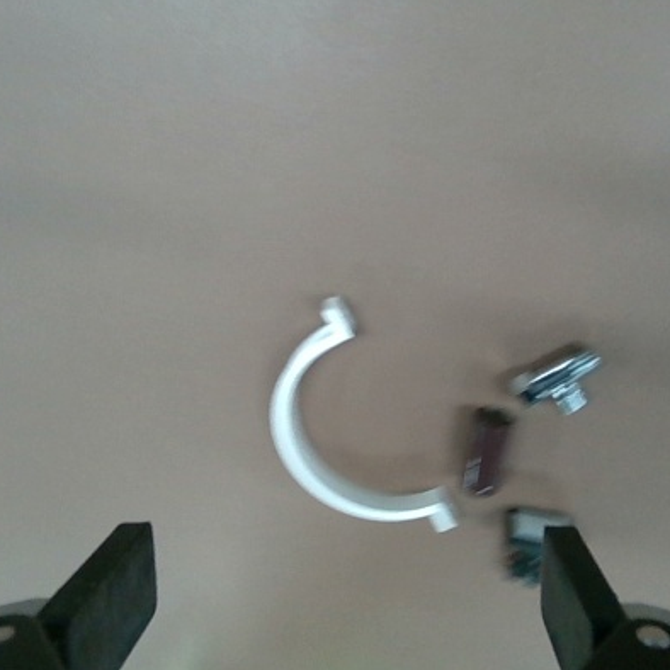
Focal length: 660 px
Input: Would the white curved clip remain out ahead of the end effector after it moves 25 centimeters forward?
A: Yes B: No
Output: A
